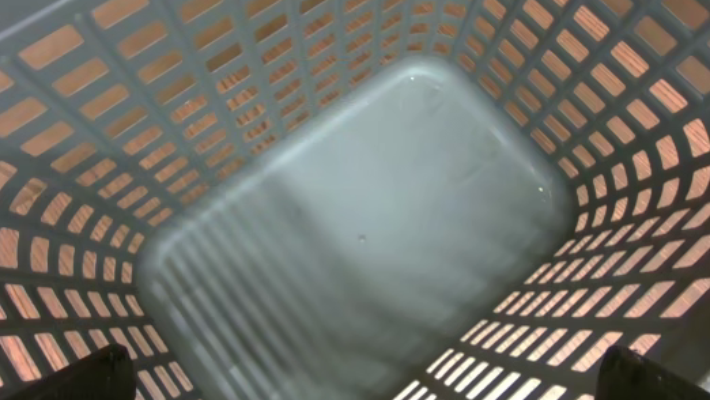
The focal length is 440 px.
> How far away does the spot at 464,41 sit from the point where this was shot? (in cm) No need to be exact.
40
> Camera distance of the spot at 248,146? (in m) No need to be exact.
0.38
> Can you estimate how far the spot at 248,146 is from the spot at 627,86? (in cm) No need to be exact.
29
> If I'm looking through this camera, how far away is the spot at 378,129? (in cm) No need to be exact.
42
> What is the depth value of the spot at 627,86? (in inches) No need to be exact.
12
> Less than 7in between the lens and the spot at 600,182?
No.
